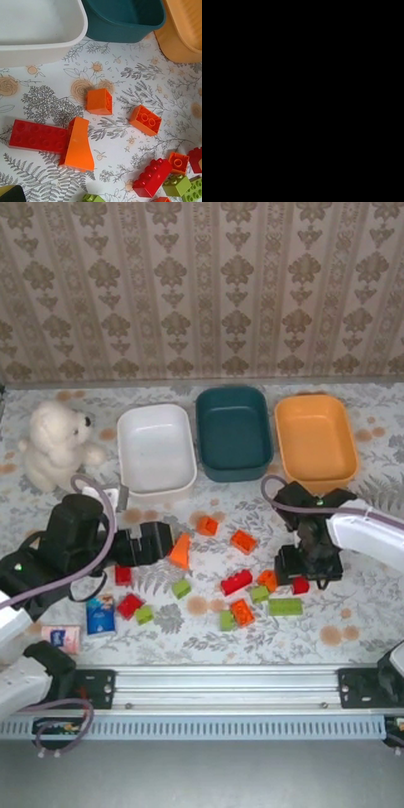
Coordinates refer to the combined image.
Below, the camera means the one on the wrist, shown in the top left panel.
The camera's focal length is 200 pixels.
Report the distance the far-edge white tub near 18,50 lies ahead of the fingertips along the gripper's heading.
The far-edge white tub near 18,50: 15.1 centimetres.
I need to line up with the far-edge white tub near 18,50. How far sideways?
10.6 centimetres left, more or less.
